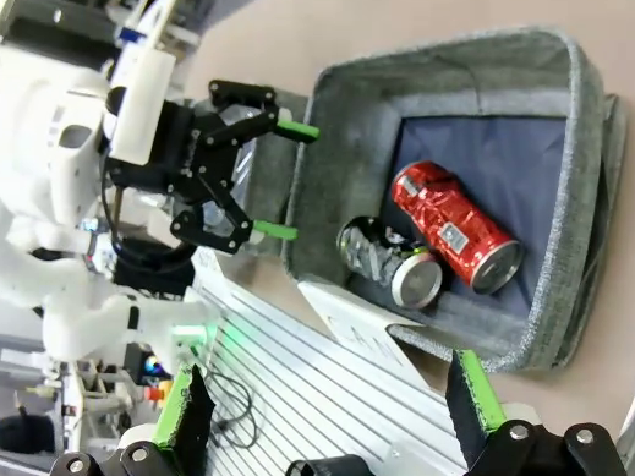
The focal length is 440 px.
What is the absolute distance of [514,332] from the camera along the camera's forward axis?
0.313m

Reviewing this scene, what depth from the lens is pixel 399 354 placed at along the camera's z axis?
1.122ft

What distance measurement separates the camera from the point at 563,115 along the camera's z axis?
0.306 m

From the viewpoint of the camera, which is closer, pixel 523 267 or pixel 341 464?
pixel 523 267

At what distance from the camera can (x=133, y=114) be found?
25.9cm

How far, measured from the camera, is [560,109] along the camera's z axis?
30.4 cm

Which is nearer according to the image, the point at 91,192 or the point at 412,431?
the point at 91,192

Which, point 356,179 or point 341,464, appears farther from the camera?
point 341,464

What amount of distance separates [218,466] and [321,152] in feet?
2.674

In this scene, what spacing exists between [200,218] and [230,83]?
0.121m

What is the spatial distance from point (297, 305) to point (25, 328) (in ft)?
21.296

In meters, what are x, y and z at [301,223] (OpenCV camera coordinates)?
(-0.016, -0.015, 0.459)

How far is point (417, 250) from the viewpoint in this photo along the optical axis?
0.376m

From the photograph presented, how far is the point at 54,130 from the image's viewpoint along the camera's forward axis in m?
0.285

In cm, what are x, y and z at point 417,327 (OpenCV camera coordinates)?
(7.7, 6.8, 32.8)

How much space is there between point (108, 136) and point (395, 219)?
0.933 ft

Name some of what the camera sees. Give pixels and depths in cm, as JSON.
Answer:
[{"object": "basket", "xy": [589, 181], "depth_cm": 23.1}]

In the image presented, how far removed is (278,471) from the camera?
753 millimetres
